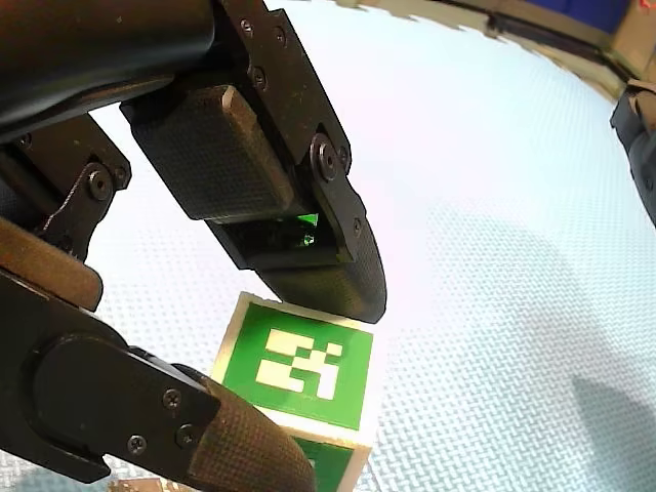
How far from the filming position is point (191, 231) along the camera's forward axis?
11.39 inches

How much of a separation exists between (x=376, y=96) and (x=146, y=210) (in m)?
0.218

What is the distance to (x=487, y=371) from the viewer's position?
275mm

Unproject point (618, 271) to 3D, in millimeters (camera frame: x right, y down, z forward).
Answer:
(204, -6, 369)

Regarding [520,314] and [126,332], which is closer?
[126,332]

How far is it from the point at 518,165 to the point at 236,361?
1.165ft

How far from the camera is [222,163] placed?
0.114 meters

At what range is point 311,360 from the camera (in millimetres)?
136

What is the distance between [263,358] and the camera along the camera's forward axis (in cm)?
13.5

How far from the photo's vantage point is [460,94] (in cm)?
50.1

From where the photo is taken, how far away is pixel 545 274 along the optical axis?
0.343 metres

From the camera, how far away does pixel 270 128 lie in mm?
113

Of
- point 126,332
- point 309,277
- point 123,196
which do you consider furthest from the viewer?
point 123,196

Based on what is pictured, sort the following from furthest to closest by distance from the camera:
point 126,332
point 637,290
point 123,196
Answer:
point 637,290
point 123,196
point 126,332

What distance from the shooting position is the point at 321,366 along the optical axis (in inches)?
5.33

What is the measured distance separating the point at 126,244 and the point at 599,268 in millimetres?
265

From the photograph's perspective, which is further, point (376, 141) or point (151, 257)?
point (376, 141)

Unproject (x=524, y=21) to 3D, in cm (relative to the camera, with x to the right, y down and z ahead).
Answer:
(118.8, -125.8, 293.5)

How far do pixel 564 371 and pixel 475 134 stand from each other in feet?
0.701

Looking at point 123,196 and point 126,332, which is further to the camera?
point 123,196

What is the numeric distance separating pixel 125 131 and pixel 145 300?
11.6cm

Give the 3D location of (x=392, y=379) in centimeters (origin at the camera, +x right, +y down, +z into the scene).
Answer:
(4.2, 3.7, 25.7)

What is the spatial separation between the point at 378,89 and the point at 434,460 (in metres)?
0.297
